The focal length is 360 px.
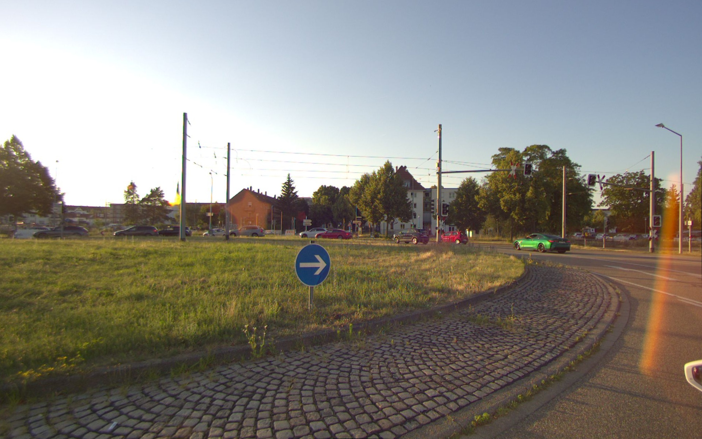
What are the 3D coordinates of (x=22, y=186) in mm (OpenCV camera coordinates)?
(-49478, -5182, 53734)

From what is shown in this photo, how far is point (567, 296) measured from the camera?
288 inches

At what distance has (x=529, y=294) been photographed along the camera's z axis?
7363mm

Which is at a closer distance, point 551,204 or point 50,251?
point 50,251

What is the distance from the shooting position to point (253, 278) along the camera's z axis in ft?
22.0

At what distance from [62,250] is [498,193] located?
4495 cm

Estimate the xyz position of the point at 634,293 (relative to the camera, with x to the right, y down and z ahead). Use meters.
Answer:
(6.43, 1.57, 8.23)

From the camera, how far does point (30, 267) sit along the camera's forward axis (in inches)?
326

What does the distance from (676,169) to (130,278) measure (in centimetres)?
3938

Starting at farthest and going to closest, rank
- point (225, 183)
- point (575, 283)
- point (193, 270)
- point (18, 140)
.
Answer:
point (18, 140) → point (225, 183) → point (575, 283) → point (193, 270)

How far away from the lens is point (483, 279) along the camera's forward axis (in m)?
8.56

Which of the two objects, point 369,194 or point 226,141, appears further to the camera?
point 369,194

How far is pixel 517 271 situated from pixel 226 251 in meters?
9.66

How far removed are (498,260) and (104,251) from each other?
13.2 m

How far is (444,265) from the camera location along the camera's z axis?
11.4 m

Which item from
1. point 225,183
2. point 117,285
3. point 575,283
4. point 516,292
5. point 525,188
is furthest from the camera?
point 525,188

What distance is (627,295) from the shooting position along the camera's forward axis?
7982 millimetres

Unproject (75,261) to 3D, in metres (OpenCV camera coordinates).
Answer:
(-7.30, 0.99, 9.43)

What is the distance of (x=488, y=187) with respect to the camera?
52.1 meters

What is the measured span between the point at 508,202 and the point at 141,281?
4736 centimetres

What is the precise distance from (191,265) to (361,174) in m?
61.9

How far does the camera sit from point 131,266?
28.2 ft

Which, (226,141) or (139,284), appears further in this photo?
(226,141)
